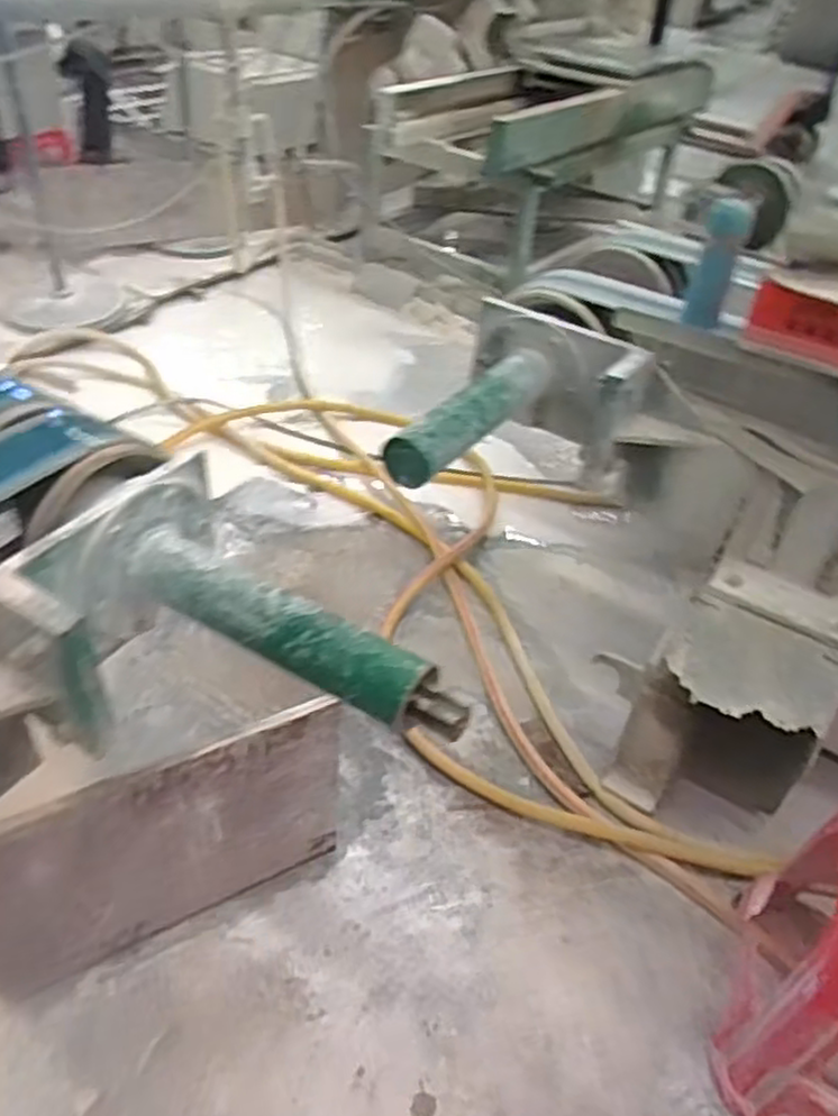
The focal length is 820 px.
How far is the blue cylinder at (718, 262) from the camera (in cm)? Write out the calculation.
Edges: (736, 195), (700, 329)
Real size ≈ 22.5 cm
Size in the image = √((736 − 700)² + (329 − 195)²) = 139 px
Depth = focal length × real size / size in the image = 820 × 22.5 / 139 = 132.7 cm
